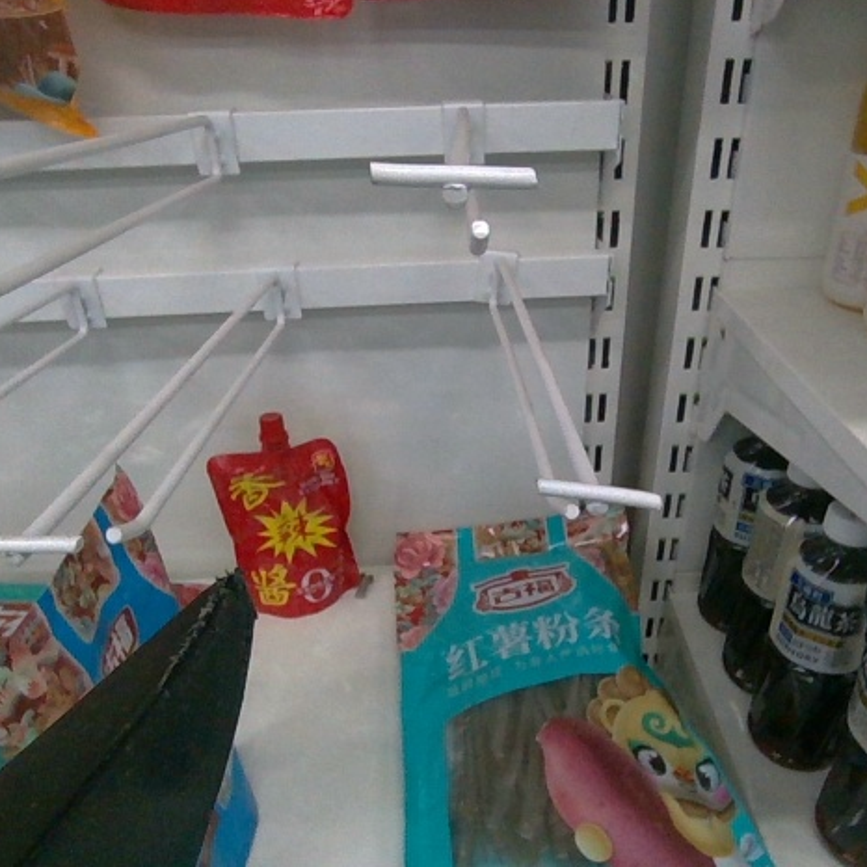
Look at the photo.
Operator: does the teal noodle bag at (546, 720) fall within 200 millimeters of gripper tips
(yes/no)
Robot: No.
